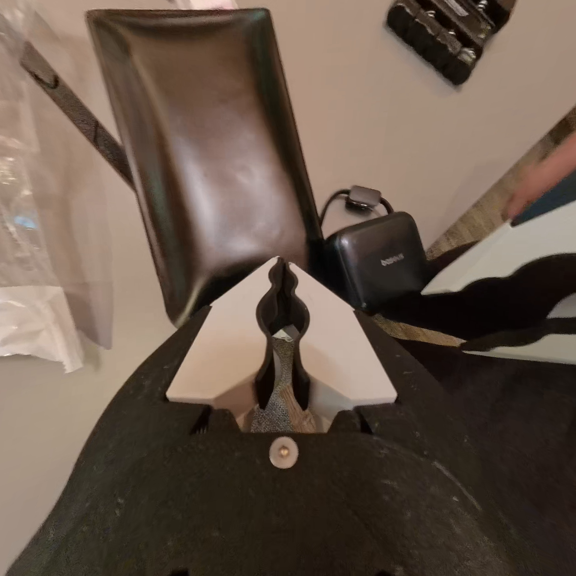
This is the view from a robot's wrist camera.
In the real scene, the spot at (296, 528) and the spot at (418, 184) are separated by 9.1 inches, point to point.
Between the spot at (531, 189) and the spot at (418, 184), the nearer to the camera turns out to be the spot at (531, 189).
Looking at the spot at (143, 426) and the spot at (18, 305), what sits nearer the lens is the spot at (143, 426).
The distance from the camera to the spot at (133, 253) exceeds that to the spot at (296, 528) by 5.2 inches.
The spot at (398, 264) has a depth from the camera of 6.3 inches.
